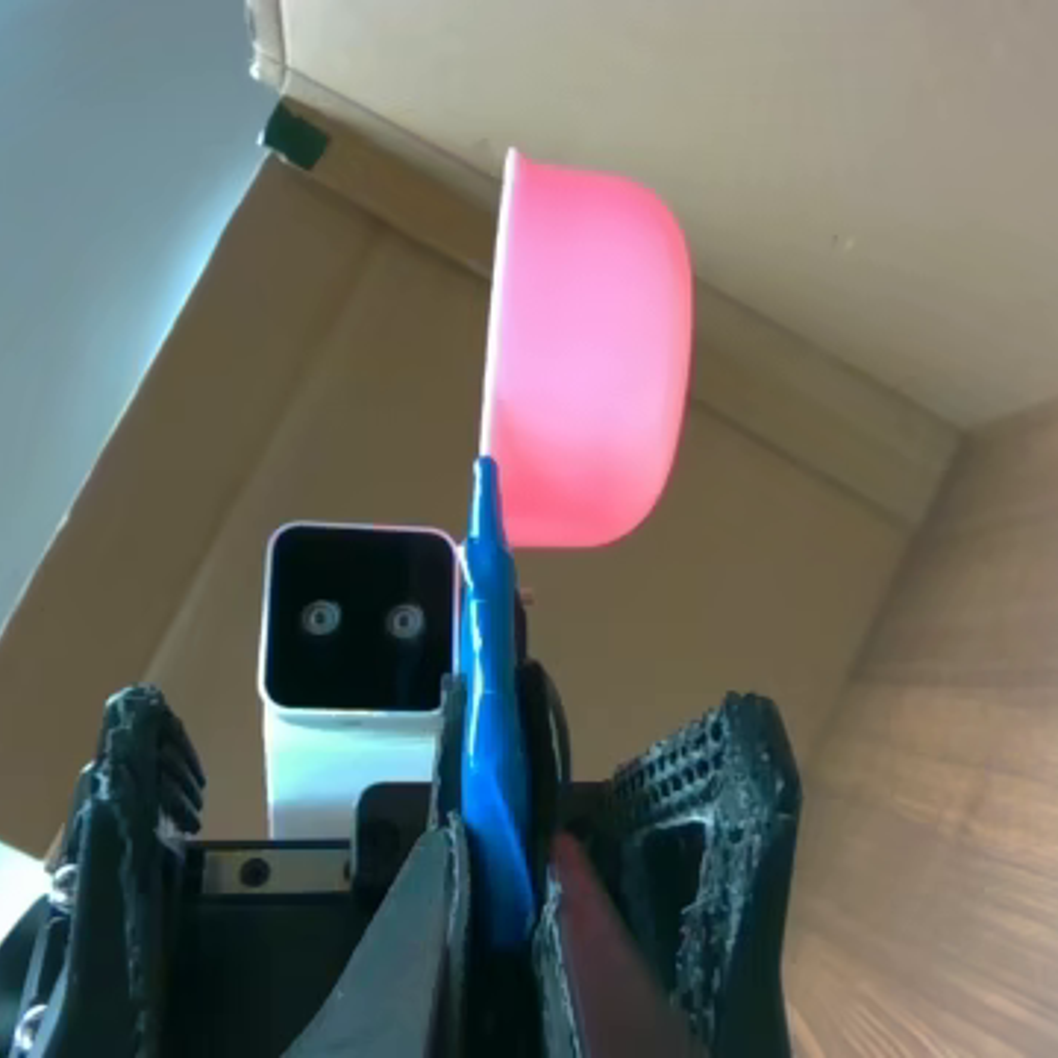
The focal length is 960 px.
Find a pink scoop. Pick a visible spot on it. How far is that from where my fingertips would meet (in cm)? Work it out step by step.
Where the fingertips would meet: pixel (502, 877), depth: about 9.5 cm
Pink scoop: pixel (589, 310), depth: about 14.4 cm
Ahead = object depth - fingertip depth = 14.4 - 9.5 = 4.9 cm
Right of the fingertips: about 1.3 cm
Down from the fingertips: about -6.8 cm
Distance = sqrt(ahead^2 + right^2 + down^2) = sqrt(4.9^2 + 1.3^2 + (-6.8)^2) = 8.5 cm
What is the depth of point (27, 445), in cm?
217.6
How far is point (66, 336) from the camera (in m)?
2.20
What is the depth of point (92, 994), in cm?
11.2
